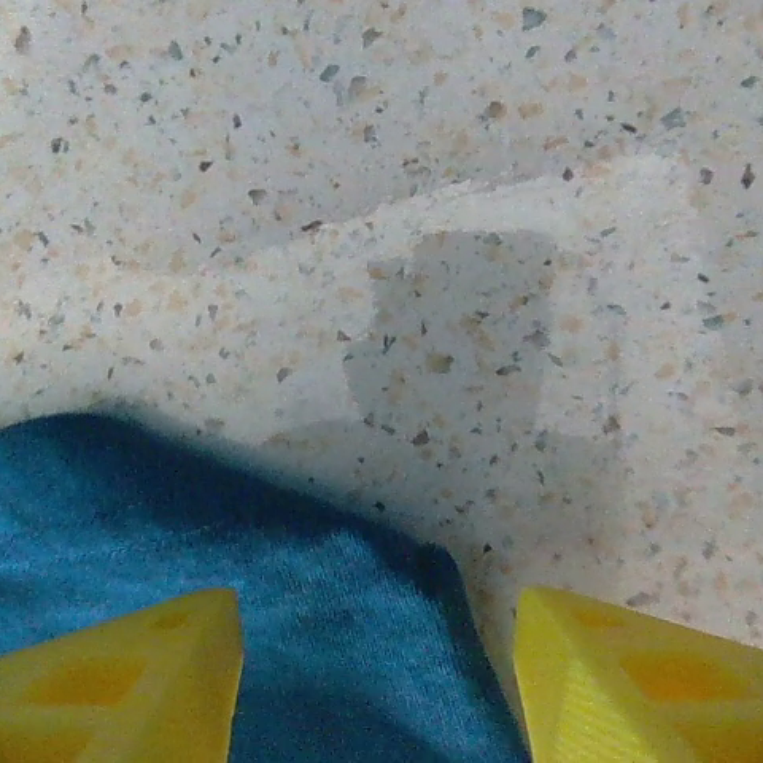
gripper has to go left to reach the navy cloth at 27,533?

Yes

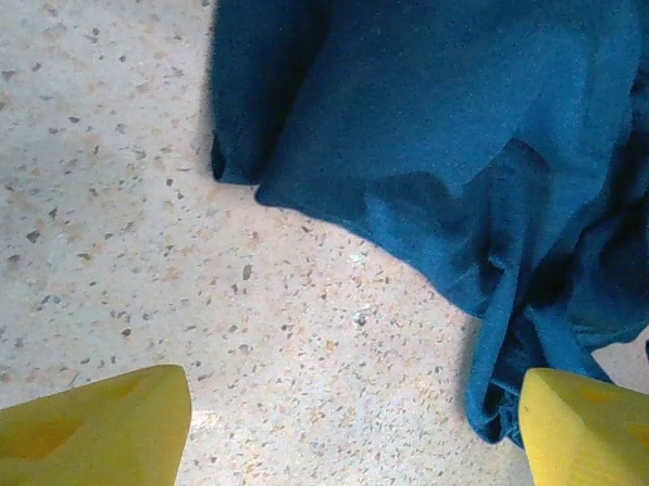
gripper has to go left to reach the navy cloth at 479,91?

No

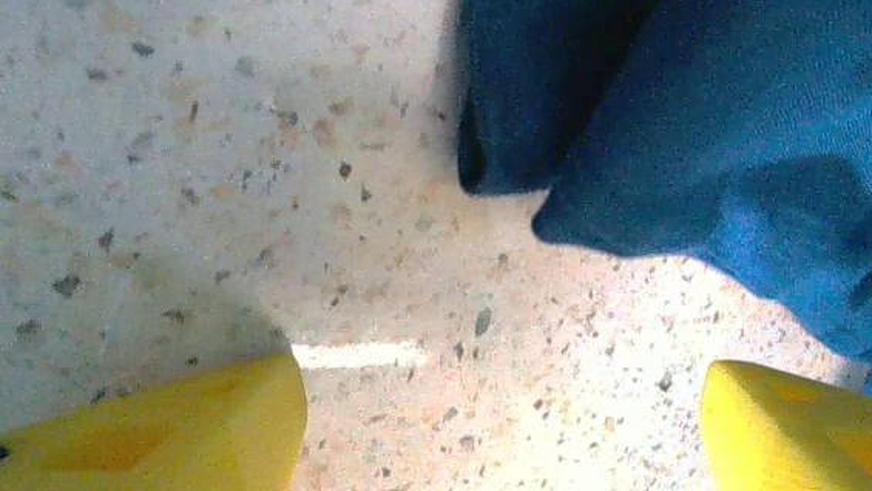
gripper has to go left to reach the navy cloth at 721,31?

No

